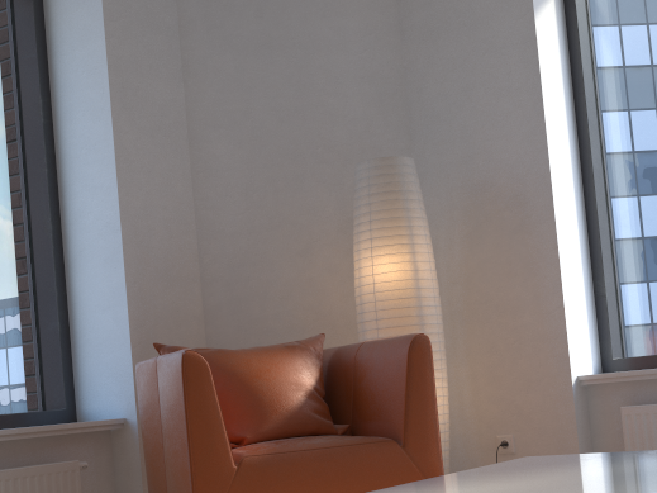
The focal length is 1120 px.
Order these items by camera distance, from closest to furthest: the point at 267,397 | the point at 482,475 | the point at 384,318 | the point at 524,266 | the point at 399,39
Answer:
the point at 482,475 < the point at 267,397 < the point at 384,318 < the point at 524,266 < the point at 399,39

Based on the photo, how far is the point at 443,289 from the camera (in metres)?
4.95

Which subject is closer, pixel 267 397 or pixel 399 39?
pixel 267 397

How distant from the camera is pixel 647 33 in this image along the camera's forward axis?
498 centimetres

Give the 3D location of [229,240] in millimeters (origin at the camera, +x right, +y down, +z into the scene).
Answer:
(-428, -25, 4891)

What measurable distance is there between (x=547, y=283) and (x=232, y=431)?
161 cm

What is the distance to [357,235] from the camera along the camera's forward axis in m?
4.58

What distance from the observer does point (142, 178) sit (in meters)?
4.65

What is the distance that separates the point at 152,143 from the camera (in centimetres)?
473

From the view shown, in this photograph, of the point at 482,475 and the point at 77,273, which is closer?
the point at 482,475

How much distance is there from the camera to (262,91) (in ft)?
16.4

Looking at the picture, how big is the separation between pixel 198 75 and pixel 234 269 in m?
0.86

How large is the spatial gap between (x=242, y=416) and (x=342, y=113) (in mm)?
1772

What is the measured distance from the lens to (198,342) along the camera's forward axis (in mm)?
4766

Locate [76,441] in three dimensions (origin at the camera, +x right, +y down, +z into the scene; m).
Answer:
(-0.98, 0.76, 4.32)

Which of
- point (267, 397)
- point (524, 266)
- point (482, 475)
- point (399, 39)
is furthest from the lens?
point (399, 39)

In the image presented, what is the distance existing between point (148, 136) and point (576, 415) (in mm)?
2112

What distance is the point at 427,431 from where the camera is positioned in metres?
3.69

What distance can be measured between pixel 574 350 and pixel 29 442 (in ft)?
7.26

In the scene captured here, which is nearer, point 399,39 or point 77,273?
point 77,273

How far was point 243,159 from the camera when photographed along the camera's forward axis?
195 inches

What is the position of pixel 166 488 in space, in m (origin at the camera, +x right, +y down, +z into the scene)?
(-0.55, 0.82, 3.74)

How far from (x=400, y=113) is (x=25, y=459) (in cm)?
223
